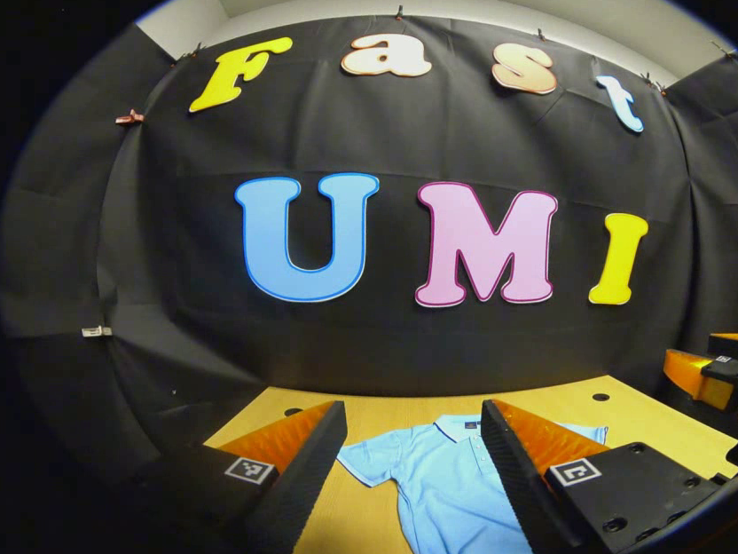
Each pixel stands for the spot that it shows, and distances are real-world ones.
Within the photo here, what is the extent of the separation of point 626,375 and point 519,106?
101.7 centimetres

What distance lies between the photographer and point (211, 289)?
0.649m

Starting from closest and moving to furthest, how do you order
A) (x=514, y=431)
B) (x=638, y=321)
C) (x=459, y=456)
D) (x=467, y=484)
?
(x=514, y=431)
(x=467, y=484)
(x=459, y=456)
(x=638, y=321)

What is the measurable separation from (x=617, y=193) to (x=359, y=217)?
72.1 cm

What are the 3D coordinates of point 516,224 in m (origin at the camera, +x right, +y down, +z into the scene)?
(0.335, -0.140, 0.577)

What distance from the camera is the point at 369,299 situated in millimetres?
642

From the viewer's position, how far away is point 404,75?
56.6cm

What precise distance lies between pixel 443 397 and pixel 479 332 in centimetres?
23.6

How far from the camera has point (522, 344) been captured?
2.078 feet

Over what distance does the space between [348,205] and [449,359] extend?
48.3 cm

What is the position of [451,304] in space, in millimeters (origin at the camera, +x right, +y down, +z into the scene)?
(188, 73, 625)

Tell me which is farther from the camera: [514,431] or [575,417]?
[575,417]

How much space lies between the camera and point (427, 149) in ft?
1.900

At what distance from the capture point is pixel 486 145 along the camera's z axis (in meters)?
0.567

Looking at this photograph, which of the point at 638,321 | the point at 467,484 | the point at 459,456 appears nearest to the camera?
the point at 467,484

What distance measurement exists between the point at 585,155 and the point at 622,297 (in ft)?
1.554

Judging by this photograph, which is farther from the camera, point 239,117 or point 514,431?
point 239,117

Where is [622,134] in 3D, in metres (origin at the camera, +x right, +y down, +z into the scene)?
(0.772, -0.531, 0.511)

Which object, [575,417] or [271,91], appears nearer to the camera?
[575,417]

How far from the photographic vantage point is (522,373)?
64.9cm

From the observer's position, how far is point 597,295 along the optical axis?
57.0 cm

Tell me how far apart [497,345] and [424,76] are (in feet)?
2.718

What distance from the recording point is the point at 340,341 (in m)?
0.686
